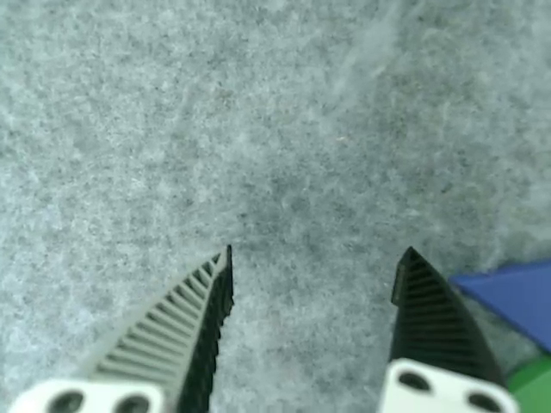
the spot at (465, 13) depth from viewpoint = 13.0 centimetres
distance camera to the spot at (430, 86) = 13.2 centimetres
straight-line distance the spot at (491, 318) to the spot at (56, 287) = 15.8 centimetres
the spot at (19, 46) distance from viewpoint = 12.9 centimetres
